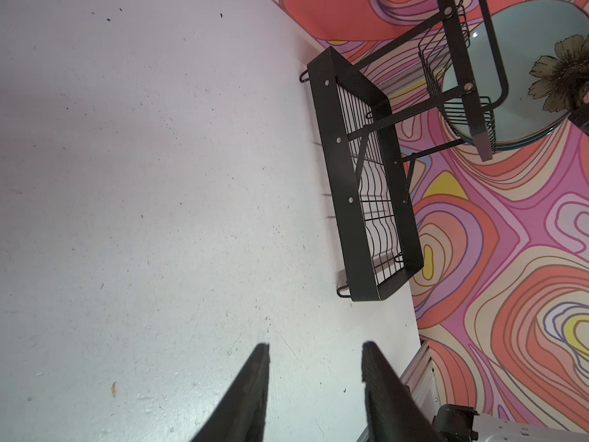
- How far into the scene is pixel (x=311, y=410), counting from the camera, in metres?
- 0.327 m from the camera.
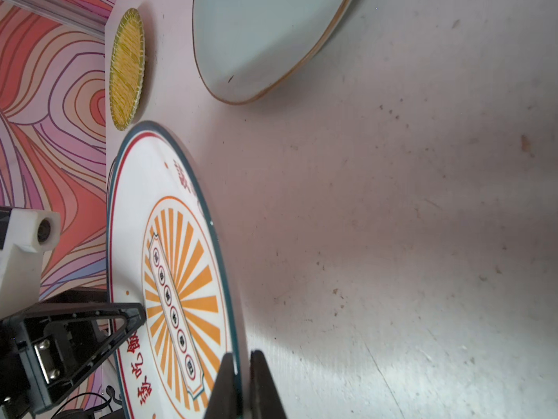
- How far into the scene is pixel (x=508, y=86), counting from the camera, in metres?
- 0.128 m from the camera.
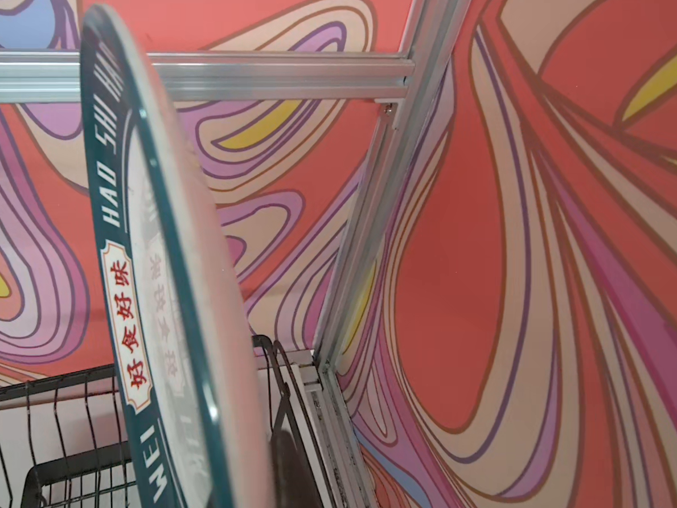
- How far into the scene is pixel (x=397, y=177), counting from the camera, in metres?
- 0.446 m from the camera.
